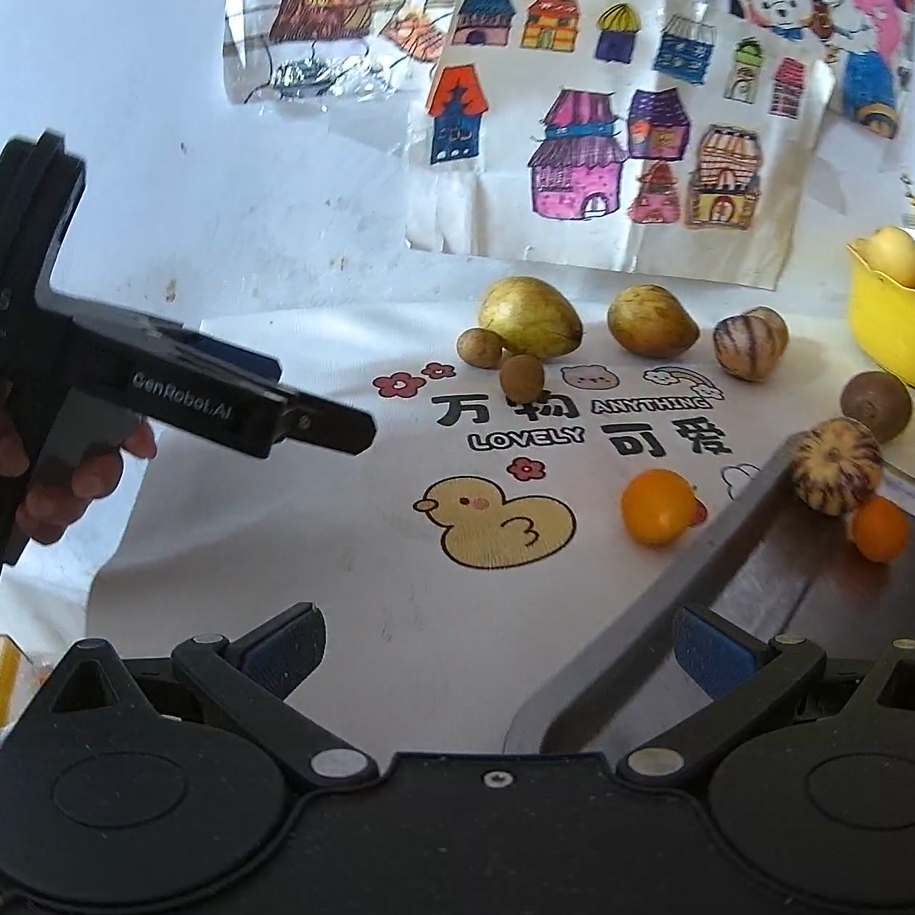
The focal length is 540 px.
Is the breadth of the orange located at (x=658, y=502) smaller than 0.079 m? yep
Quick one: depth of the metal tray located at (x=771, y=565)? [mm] 225 mm
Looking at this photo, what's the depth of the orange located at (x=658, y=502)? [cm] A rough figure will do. 22 cm
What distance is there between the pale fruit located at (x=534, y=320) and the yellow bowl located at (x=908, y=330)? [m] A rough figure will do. 0.34 m
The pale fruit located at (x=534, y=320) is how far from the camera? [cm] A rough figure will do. 33 cm
